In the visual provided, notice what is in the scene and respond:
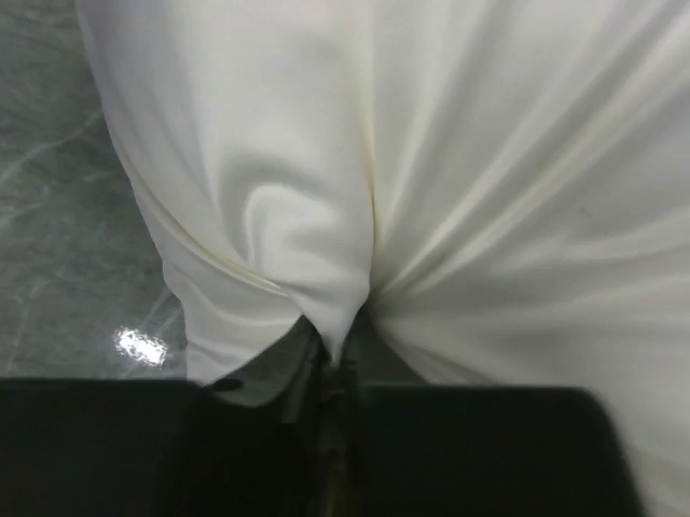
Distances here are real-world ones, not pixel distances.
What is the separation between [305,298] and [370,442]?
0.105 meters

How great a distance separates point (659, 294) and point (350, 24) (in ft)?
0.501

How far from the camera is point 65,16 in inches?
10.83

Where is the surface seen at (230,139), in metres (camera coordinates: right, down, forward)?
(-0.046, -0.043, 0.156)

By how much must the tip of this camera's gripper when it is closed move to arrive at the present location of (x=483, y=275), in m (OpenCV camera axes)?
(0.053, -0.012, 0.006)

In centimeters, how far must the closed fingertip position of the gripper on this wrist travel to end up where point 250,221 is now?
4.5

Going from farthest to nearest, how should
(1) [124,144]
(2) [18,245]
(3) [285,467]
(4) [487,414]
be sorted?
(2) [18,245] → (1) [124,144] → (3) [285,467] → (4) [487,414]

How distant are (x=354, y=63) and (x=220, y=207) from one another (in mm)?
72

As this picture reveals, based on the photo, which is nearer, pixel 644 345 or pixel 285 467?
pixel 285 467

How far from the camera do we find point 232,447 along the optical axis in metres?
0.043

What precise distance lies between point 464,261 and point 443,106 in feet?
0.181

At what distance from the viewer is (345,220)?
0.144 meters

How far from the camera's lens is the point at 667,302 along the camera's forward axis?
0.158 meters

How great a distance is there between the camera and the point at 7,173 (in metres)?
0.268

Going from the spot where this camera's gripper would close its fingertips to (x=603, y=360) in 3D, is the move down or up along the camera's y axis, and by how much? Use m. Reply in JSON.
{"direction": "down", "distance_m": 0.022}

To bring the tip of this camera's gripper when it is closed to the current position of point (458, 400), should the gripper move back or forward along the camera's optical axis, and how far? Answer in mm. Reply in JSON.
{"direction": "back", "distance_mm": 116}

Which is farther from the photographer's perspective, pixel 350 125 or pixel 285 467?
pixel 350 125

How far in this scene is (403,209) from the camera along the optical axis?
14.9 centimetres

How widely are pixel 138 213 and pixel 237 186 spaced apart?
146mm

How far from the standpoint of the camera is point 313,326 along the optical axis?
0.372 feet

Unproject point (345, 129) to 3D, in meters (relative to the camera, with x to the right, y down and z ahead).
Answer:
(-0.003, -0.045, 0.151)

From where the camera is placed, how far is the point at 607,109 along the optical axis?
0.151 m

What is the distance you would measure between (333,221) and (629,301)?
117 millimetres

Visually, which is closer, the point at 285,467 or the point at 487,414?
the point at 487,414

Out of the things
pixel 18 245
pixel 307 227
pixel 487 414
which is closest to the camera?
pixel 487 414

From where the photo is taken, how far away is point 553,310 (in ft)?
0.530

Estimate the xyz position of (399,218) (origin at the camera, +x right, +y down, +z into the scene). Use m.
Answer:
(0.016, -0.013, 0.149)
